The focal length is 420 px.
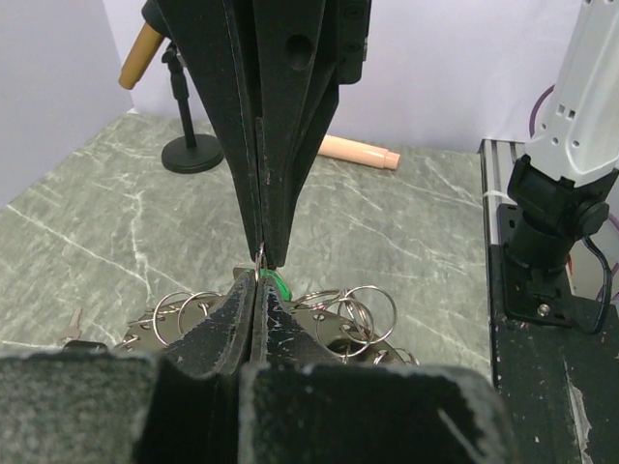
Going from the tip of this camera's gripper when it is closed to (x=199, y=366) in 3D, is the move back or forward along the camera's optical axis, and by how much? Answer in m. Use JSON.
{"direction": "back", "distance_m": 0.078}

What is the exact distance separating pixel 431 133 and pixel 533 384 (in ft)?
1.57

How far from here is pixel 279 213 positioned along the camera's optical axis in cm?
14.8

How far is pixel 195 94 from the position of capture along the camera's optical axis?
838 millimetres

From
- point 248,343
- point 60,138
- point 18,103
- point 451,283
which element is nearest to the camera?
point 248,343

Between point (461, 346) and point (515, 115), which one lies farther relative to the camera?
point (515, 115)

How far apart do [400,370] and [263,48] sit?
0.343 ft

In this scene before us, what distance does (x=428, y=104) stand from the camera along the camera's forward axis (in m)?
0.74

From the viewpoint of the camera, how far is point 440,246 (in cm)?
55.7

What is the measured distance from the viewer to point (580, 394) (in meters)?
0.40

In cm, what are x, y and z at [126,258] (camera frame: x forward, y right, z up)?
(53.6, -24.3, -3.5)

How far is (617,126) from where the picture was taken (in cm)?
38.0

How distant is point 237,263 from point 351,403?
51.0 cm

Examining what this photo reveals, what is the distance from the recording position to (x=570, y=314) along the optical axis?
0.47 meters

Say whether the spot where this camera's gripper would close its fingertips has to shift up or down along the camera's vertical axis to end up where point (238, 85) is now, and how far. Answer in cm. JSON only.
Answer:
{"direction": "up", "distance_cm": 6.2}

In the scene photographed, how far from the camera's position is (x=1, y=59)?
575mm

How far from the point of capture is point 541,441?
375mm

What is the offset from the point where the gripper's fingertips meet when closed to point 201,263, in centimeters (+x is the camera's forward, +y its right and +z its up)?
(38.3, -12.2, -2.2)

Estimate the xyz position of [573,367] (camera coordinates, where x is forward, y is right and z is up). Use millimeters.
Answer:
(426, 257, -133)

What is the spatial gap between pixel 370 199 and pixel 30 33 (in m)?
0.59

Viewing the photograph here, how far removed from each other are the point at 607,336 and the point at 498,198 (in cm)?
23.9

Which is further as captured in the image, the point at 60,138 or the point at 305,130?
the point at 60,138

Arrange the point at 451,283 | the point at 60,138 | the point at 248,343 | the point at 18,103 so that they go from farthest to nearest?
the point at 60,138 > the point at 18,103 > the point at 451,283 > the point at 248,343

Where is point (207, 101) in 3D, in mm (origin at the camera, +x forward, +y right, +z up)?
(127, -32, 40)

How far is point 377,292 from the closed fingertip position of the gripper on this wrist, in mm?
368

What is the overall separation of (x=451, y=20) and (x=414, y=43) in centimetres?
5.9

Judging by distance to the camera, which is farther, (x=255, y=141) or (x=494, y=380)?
(x=494, y=380)
